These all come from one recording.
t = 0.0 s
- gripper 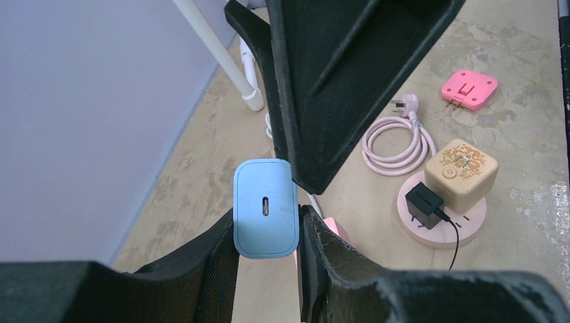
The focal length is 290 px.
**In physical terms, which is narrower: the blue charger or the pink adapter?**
the blue charger

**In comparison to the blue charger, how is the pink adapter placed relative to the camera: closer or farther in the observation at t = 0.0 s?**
farther

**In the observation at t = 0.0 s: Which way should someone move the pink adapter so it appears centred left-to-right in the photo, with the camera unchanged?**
left

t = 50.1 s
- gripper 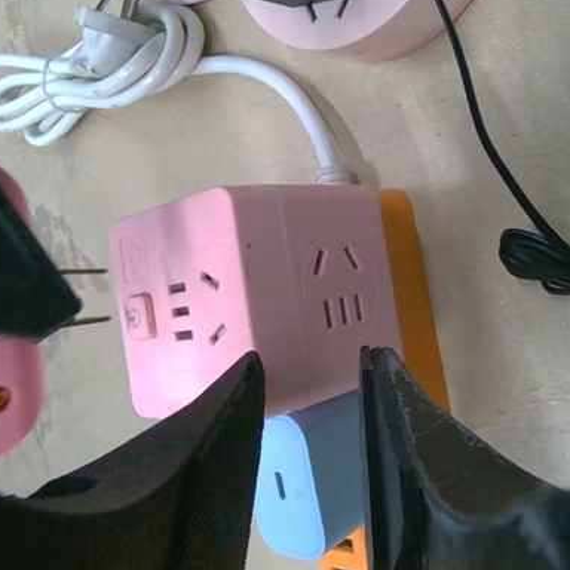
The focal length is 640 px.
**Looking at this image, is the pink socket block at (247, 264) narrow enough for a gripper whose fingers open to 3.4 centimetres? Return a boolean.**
false

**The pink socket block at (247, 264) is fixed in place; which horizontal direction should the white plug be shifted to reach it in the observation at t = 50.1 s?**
right

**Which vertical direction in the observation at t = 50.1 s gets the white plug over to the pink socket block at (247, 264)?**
down

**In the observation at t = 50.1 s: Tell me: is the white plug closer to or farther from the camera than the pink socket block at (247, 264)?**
farther

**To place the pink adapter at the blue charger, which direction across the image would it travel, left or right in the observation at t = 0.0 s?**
left

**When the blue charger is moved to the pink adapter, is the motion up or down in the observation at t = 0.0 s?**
up

